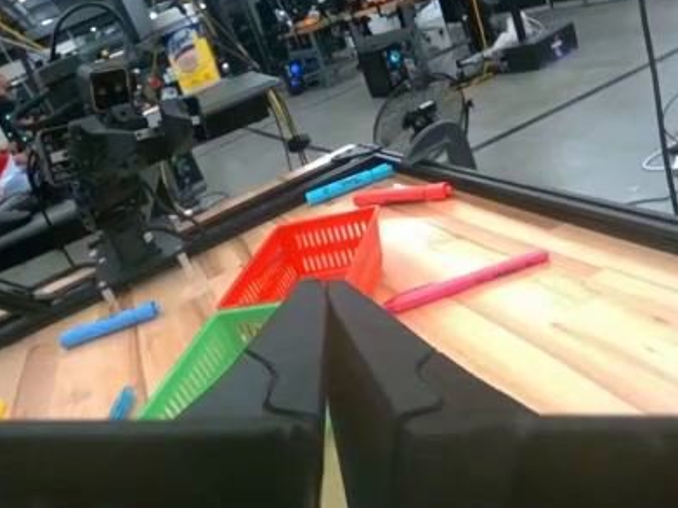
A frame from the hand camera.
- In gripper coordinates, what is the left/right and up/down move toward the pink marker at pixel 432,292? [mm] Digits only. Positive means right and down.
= 120, 168
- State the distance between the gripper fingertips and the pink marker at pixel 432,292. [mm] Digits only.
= 370
